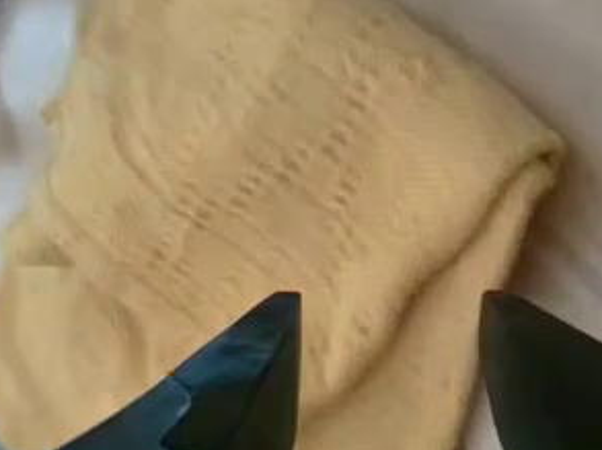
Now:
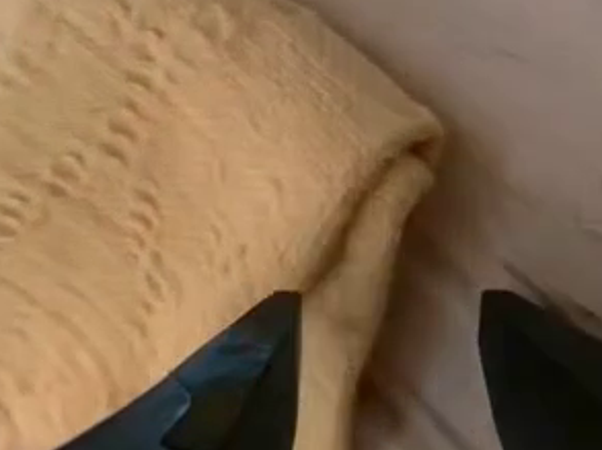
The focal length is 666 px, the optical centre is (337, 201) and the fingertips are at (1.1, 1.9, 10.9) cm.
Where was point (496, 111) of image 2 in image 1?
out of view
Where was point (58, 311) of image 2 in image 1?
[266, 266]
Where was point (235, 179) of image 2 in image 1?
[413, 171]
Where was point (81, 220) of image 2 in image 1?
[297, 199]
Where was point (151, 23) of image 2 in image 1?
[369, 67]
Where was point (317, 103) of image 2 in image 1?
[479, 125]
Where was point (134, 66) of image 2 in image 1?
[354, 95]
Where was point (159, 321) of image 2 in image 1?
[343, 277]
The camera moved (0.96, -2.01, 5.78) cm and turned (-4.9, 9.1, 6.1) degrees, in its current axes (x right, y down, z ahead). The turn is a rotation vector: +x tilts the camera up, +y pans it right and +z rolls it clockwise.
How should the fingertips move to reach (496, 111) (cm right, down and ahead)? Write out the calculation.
Same point in image 1: out of view, so can't triangulate
Depth ≈ 11.0 cm
Right of the camera = (x - centre x) * depth / focal length = (496 - 337) * 11.0 / 666 = 2.6 cm
Down from the camera = (y - centre y) * depth / focal length = (111 - 201) * 11.0 / 666 = -1.5 cm
Offset = (right, down, depth) - fingertips = (2.6, -1.5, 11.0) - (1.1, 1.9, 10.9) = (1.5, -3.4, 0.1) cm
Would closing now pinch that exact spot? no
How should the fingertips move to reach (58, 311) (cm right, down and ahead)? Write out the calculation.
Same point in image 1: (266, 266)
Lens distortion: small
Corrected for the turn = (266, 266) rotated by (4.9, -9.1, -6.1) degrees = (162, 223)
Shift in x = 162 - 58 = 104 px
Pixels from centre = 162 - 337 = -175 px
Depth = (focal length * move right - pixels from centre * move ahead) / shift = (666 * 0.96 - (-175) * 5.78) / 104 = (639.36 - (-1011.5)) / 104 = 1650.86 / 104 = 15.9 cm
Right of the camera = (x - centre x) * depth / focal length = (58 - 337) * 15.9 / 666 = -6.7 cm
Down from the camera = (y - centre y) * depth / focal length = (311 - 201) * 15.9 / 666 = 2.6 cm
Offset = (right, down, depth) - fingertips = (-6.7, 2.6, 15.9) - (1.1, 1.9, 10.9) = (-7.8, 0.7, 5.0) cm
Would closing now pinch that exact spot? no
